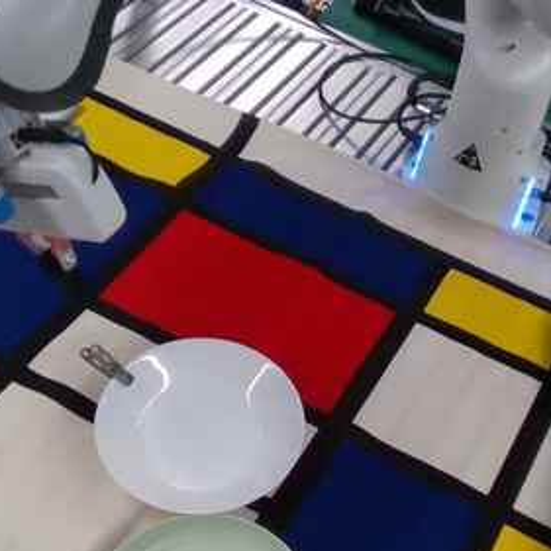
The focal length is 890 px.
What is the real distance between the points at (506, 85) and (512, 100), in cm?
2.1
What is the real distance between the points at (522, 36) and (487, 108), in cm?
8.3
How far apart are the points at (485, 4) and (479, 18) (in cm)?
1.5
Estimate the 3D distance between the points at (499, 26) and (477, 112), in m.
0.094
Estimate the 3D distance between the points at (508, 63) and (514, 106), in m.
0.048
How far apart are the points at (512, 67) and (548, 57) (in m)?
0.045
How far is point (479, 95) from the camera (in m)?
0.981
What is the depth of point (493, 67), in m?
0.954
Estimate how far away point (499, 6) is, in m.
0.936
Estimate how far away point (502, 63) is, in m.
0.951
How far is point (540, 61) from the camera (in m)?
0.958
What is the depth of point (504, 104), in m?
0.976
